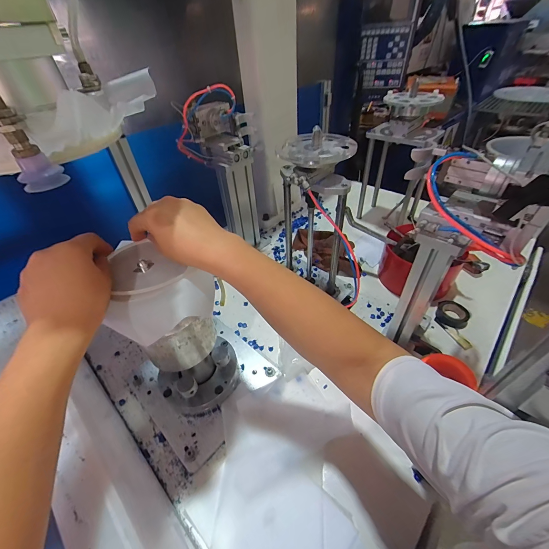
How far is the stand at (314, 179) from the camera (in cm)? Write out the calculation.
Edges: (319, 127), (323, 289)
Real size ≈ 34.6 cm
Size in the image = √((323 − 319)² + (289 − 127)²) = 162 px
Focal length ≈ 270 px
Distance = focal length × real size / size in the image = 270 × 34.6 / 162 = 57.7 cm
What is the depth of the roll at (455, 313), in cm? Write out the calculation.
Edges: (436, 310), (470, 318)
Real size ≈ 7.9 cm
Size in the image = √((470 − 436)² + (318 − 310)²) = 35 px
Distance = focal length × real size / size in the image = 270 × 7.9 / 35 = 60.9 cm
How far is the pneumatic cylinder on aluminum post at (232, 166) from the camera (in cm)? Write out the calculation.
Edges: (221, 83), (232, 232)
Real size ≈ 37.7 cm
Size in the image = √((232 − 221)² + (232 − 83)²) = 149 px
Distance = focal length × real size / size in the image = 270 × 37.7 / 149 = 68.3 cm
